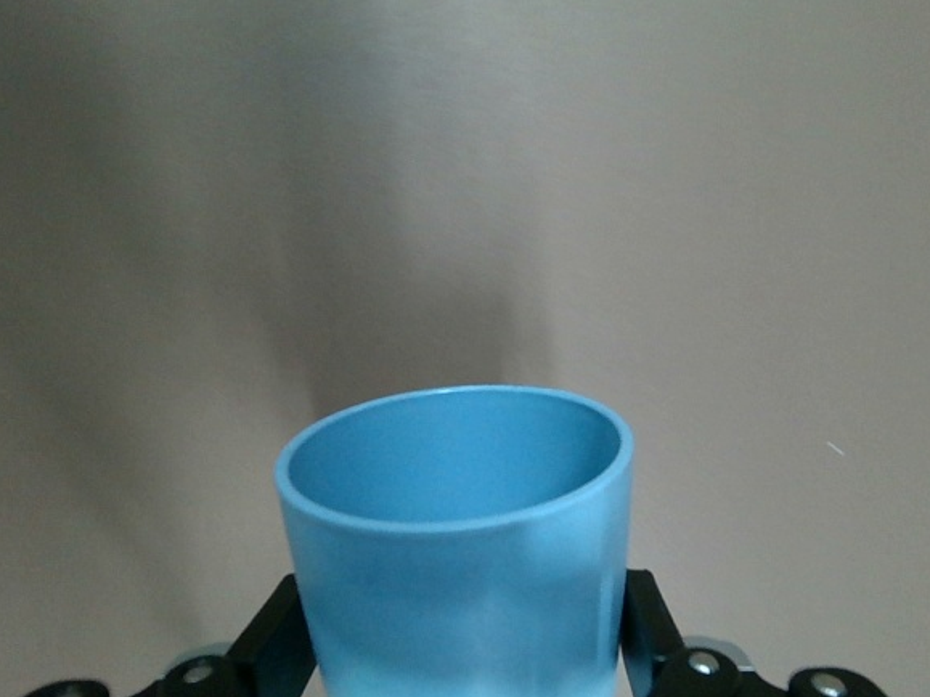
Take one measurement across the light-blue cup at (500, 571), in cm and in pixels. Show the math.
True span ≈ 6.9 cm
Opposite edges: (296, 571), (624, 571)
Apparent span = 624 - 296 = 328 px
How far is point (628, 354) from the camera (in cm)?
24.1
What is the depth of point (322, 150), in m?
0.22
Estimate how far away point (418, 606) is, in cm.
11.3
